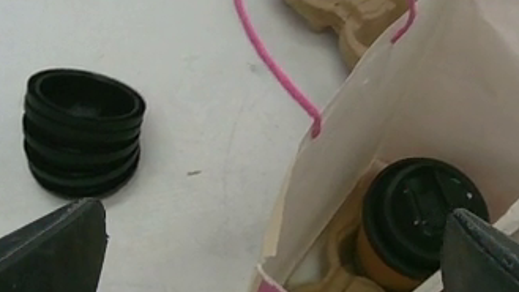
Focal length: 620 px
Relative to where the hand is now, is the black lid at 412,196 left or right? Easy: right.
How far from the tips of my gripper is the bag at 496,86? About 262 millimetres.
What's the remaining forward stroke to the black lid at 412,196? 161 millimetres along the approach axis.
